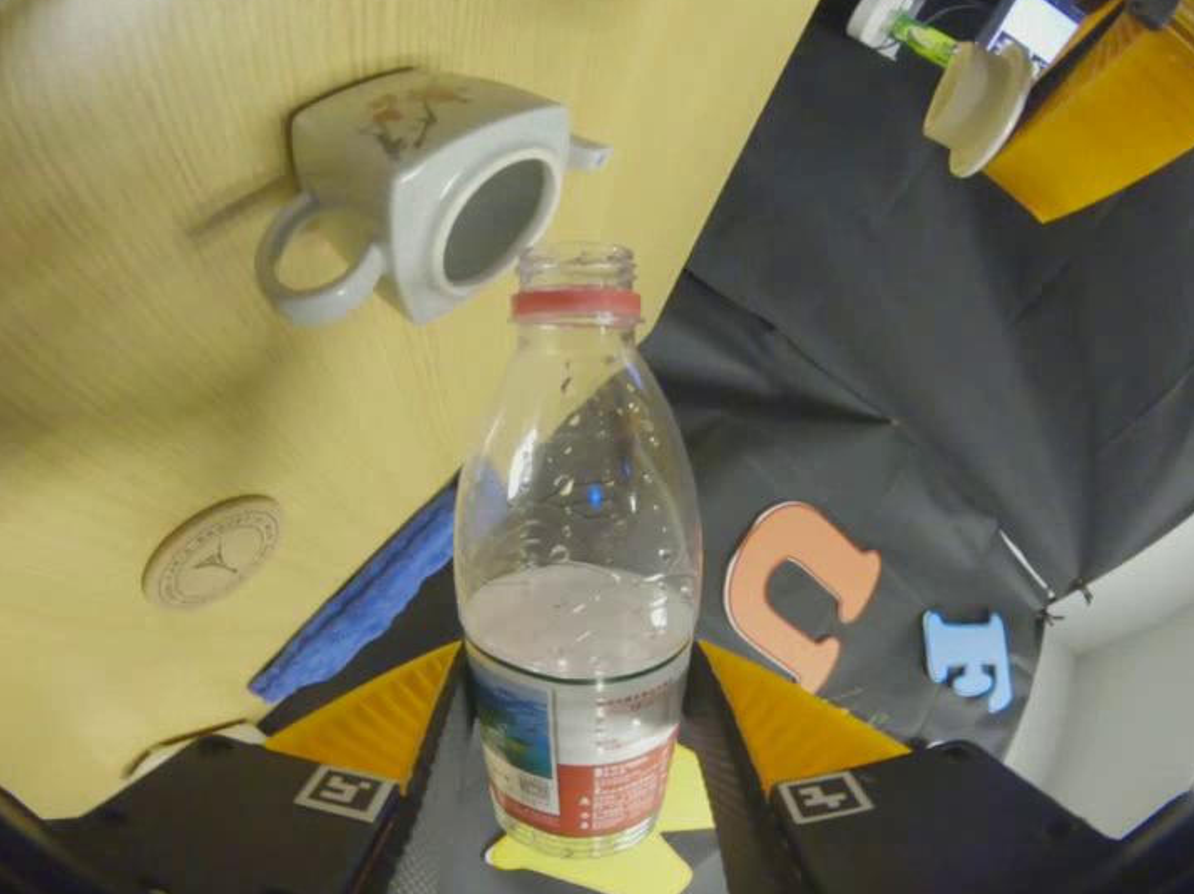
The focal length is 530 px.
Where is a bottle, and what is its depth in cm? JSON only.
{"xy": [576, 508], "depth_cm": 10.2}
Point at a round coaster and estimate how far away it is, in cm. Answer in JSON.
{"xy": [211, 555], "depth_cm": 29.2}
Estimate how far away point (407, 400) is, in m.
0.39
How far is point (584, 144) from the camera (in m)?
0.19
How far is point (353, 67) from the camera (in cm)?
14.4
